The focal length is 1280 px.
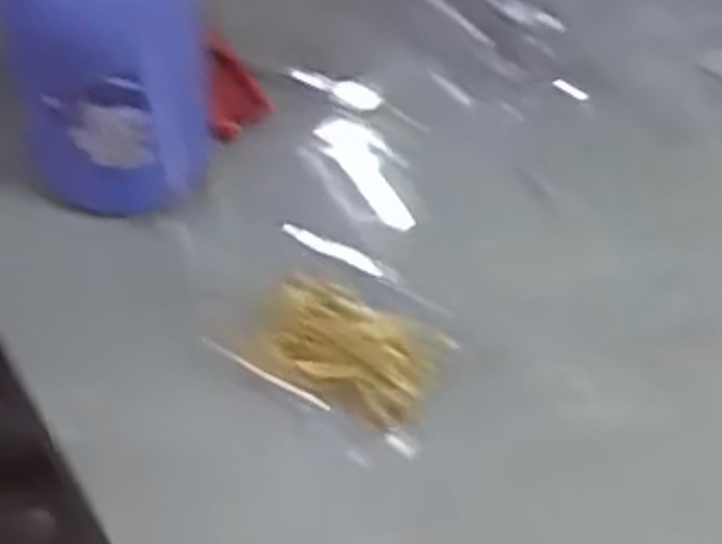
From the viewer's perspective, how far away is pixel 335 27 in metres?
0.616

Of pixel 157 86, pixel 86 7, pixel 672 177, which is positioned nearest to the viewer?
pixel 86 7

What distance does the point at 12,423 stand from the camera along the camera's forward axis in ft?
2.808

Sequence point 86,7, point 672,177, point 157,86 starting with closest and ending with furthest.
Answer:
point 86,7, point 157,86, point 672,177

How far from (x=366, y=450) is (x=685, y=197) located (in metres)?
0.195

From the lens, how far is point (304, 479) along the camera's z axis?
1.589 ft

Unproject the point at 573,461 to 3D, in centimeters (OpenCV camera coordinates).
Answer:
(8.1, 7.2, 48.5)

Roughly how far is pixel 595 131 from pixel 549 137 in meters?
0.022

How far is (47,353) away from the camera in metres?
0.523

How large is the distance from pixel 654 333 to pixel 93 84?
24.7cm

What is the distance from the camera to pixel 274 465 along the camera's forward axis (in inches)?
19.27

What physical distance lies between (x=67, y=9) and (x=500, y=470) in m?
0.233

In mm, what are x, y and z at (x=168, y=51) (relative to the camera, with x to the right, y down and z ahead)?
(-76, -87, 506)

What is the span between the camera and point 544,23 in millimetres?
607

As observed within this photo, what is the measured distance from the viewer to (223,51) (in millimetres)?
598

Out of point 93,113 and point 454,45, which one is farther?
point 454,45

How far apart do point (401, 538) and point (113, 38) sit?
0.213 m

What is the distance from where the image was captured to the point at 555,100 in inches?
23.51

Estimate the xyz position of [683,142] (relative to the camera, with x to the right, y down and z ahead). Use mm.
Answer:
(150, -61, 589)

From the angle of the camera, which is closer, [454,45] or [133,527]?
[133,527]

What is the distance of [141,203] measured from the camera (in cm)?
55.6

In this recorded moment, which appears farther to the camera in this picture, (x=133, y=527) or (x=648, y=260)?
(x=648, y=260)

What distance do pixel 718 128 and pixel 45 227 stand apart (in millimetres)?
310
